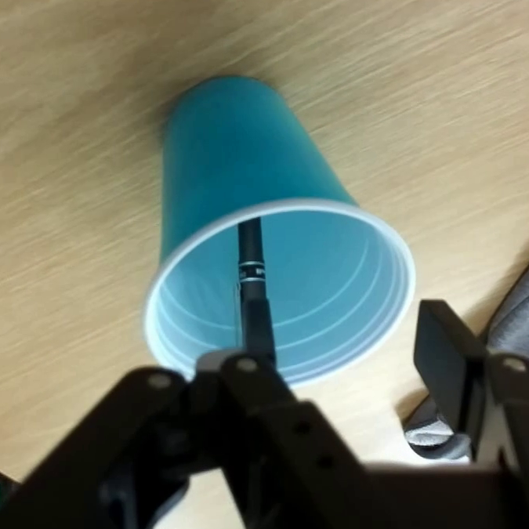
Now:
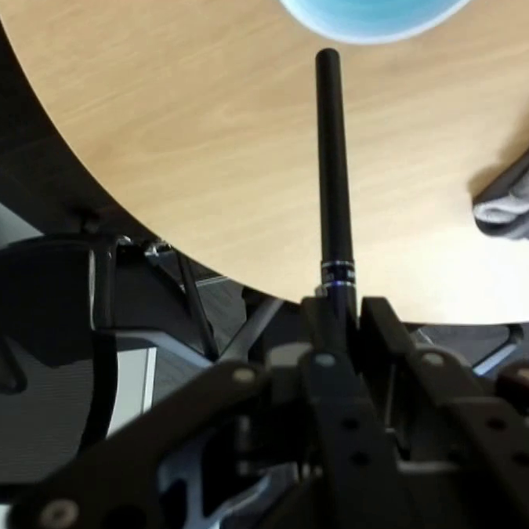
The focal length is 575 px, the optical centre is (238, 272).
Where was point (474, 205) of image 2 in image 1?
[405, 430]
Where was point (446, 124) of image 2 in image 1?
[363, 363]
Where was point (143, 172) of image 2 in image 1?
[38, 446]
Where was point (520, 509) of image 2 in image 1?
on the gripper
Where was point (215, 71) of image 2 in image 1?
[112, 347]
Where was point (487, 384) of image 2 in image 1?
on the gripper
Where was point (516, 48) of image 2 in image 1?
[421, 296]
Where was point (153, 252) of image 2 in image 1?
hidden
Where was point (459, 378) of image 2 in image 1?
on the gripper
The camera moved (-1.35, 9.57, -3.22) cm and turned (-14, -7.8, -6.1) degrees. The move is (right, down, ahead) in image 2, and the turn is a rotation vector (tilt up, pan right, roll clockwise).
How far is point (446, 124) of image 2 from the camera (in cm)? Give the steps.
Same point in image 1: (363, 363)
Lens distortion: small
With the camera's turn undone = (363, 363) rotated by (14, 7.8, 6.1) degrees = (443, 240)
Disparity in y = 240 - 124 = 116 px
Pixels from centre = 240 - 272 = -32 px
Depth = (focal length × move down - pixels from centre × move ahead) / disparity = (575 × 9.57 - (-32) × (-3.22)) / 116 = (5502.75 - 103.04) / 116 = 5399.71 / 116 = 46.5 cm
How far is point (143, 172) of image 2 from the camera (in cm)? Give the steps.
Same point in image 1: (38, 446)
Lens distortion: small
With the camera's turn undone = (38, 446) rotated by (14, 7.8, 6.1) degrees = (119, 281)
Disparity in y = 281 - 172 = 109 px
Pixels from centre = 281 - 272 = 9 px
Depth = (focal length × move down - pixels from centre × move ahead) / disparity = (575 × 9.57 - 9 × (-3.22)) / 109 = (5502.75 - (-28.98)) / 109 = 5531.73 / 109 = 50.7 cm
